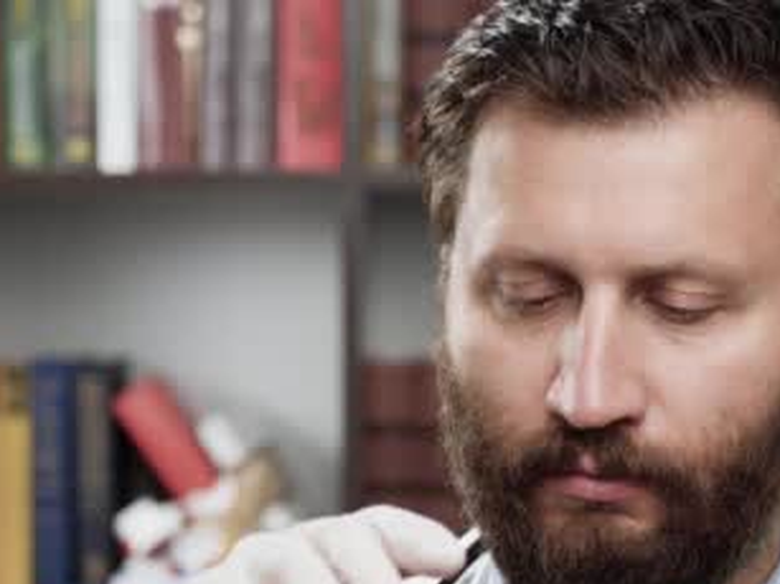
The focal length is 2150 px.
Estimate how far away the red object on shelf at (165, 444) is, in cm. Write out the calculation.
Edge pixels: (129, 381), (202, 490)
Actual size ≈ 14.7 cm
Apparent size = √((202 − 129)² + (490 − 381)²) = 131 px
Depth = focal length × actual size / apparent size = 2150 × 14.7 / 131 = 241.3 cm
